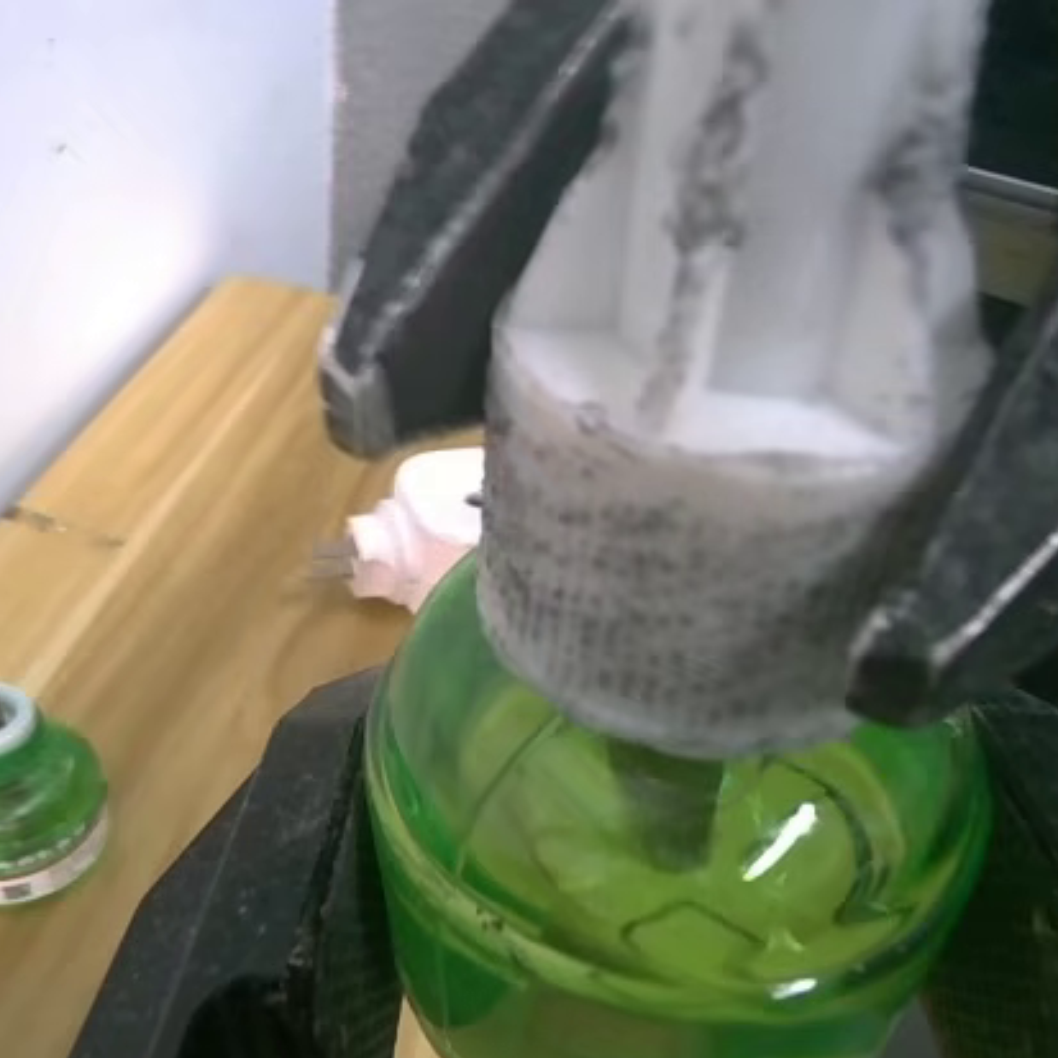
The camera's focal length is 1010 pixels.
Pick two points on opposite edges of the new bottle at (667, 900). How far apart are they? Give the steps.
Actual size ≈ 3.9 cm
Opposite edges: (369, 802), (921, 984)
Apparent size = sqrt((921 - 369)^2 + (984 - 802)^2) = 581 px
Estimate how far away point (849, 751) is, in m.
0.063
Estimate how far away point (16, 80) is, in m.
0.335
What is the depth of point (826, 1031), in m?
0.064
